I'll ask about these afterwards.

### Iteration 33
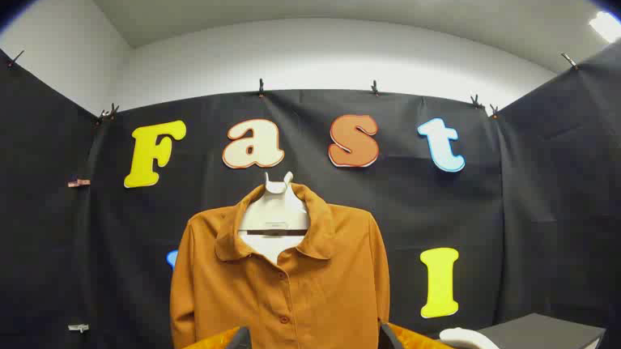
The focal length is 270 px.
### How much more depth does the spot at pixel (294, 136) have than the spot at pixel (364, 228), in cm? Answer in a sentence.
The spot at pixel (294, 136) is farther by 55.0 centimetres.

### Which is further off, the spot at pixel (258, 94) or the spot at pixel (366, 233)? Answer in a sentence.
The spot at pixel (258, 94) is the more distant one.

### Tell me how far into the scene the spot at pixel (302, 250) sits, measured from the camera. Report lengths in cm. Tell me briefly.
44.4 centimetres or so.

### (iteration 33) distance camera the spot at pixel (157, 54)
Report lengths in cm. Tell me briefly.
Approximately 140.6 centimetres.


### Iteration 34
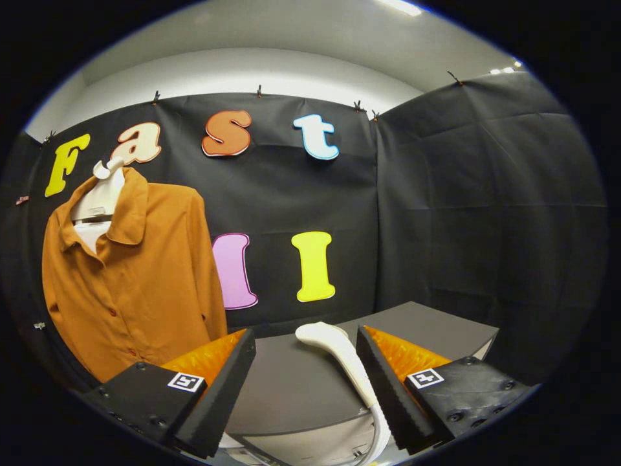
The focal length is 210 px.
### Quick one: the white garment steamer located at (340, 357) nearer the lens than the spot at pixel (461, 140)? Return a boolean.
True

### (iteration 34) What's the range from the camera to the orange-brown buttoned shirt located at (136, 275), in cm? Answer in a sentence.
It's 24.4 centimetres away.


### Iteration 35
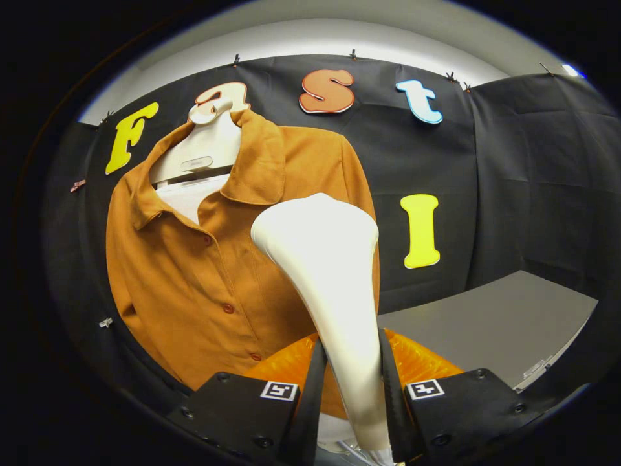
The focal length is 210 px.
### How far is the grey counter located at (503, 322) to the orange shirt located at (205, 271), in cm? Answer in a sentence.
It's about 50.0 centimetres.

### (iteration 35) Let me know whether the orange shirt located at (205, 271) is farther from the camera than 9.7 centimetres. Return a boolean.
True

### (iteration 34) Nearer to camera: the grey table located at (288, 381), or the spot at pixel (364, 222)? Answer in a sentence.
It's the grey table located at (288, 381).

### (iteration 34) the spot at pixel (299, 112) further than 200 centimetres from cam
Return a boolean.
False

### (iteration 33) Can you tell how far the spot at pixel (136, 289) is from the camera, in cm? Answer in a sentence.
It's about 76.4 centimetres away.

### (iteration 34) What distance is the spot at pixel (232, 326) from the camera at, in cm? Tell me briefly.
Roughly 69.3 centimetres from the viewpoint.

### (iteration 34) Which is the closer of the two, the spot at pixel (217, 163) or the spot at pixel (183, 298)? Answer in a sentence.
The spot at pixel (183, 298) is nearer.

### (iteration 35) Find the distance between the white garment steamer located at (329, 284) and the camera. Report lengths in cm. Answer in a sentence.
I'd estimate 11.5 centimetres.

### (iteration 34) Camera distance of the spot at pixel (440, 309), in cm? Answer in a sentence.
It's roughly 72.6 centimetres from the lens.

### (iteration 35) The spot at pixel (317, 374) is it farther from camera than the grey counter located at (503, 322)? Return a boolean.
False

